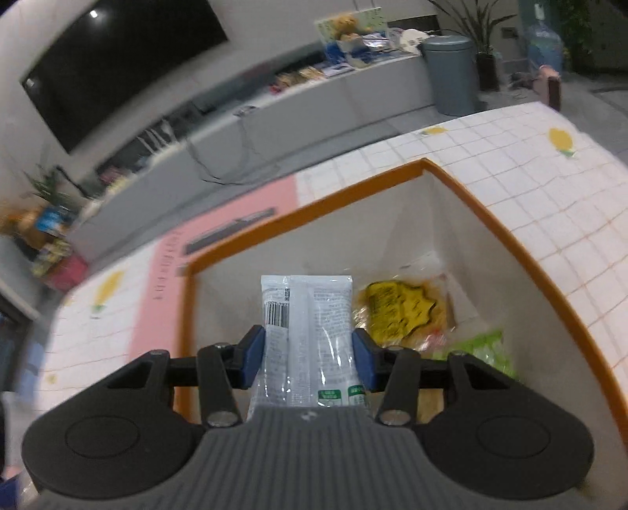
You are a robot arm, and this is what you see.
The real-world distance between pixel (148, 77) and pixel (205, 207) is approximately 785 mm.
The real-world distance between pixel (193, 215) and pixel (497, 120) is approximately 1381 mm.
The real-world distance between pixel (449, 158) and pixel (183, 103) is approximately 1515 mm.
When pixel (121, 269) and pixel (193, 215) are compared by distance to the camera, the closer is pixel (121, 269).
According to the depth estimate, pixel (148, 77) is 1110 mm from the camera.
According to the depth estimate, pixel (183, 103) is 1337 mm from the camera.
